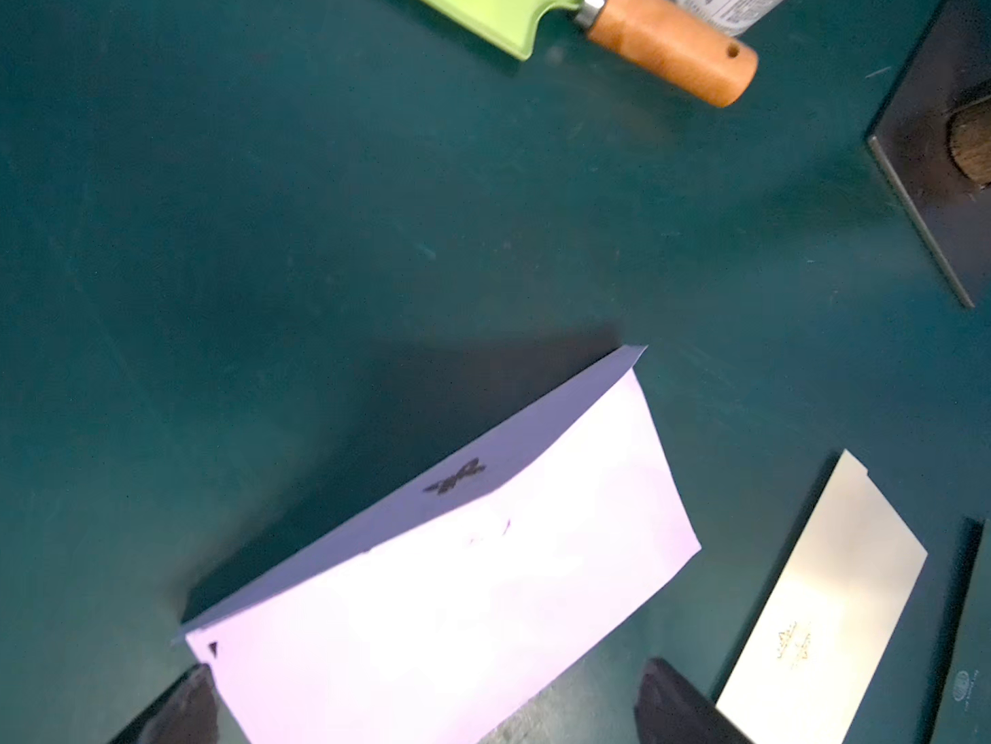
(1) In the gripper's own frame, where vertically is the garden fork compared with the gripper's line of pointing?
Solution: up 5.0 inches
(2) distance from fingertips to the cream envelope located at 822,603?
Solution: 11.8 inches
(3) gripper pushed 10 inches where it points... still short of the garden fork?
Solution: no
(4) hand lined up w/ the lilac envelope located at 440,603 to within 2 inches?
Solution: no
(5) How far is the lilac envelope located at 440,603 in front of your fingers, counting only the gripper's forward direction?
Solution: 3.0 inches
(6) How much left-right adjustment before the fingers are lined up with the garden fork?
Solution: right 4.0 inches
